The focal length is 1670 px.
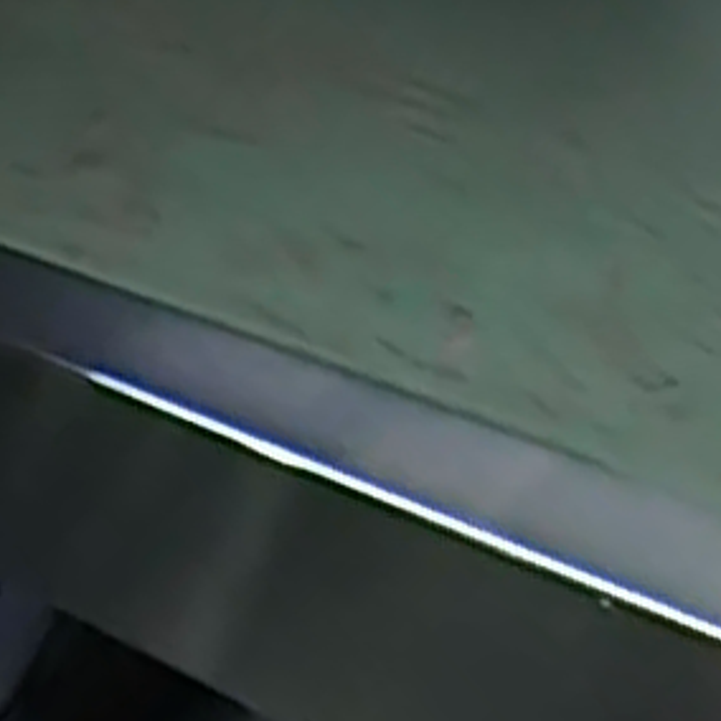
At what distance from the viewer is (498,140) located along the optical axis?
22.99 inches

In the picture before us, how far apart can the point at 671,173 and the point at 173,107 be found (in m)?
0.184

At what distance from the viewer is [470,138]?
58.7cm

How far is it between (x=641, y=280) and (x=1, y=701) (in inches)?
23.69

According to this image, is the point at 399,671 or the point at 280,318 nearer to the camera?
the point at 280,318

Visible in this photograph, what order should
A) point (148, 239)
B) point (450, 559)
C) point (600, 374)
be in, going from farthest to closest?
point (450, 559), point (148, 239), point (600, 374)

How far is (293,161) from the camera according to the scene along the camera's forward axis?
1.886 ft

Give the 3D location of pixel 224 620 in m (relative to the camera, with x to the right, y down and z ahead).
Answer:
(-0.066, 0.125, 0.820)

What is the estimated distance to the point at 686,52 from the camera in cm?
64.1

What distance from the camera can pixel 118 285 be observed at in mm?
490

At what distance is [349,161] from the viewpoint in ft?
1.884

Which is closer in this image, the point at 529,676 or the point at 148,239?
the point at 148,239

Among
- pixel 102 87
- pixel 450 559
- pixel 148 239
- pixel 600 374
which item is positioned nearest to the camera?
pixel 600 374

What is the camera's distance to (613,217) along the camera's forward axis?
0.526 meters

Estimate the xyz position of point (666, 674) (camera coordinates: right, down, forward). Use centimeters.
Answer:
(14.2, 14.5, 79.8)

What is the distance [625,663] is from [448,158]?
328mm

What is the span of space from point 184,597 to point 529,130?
336 mm

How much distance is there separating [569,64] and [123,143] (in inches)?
7.11

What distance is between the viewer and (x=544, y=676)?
2.643 ft

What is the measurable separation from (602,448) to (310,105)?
238mm

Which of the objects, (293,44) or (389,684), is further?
(389,684)

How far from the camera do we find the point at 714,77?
616mm

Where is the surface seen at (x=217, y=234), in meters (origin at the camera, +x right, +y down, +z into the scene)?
(-0.045, -0.040, 0.525)
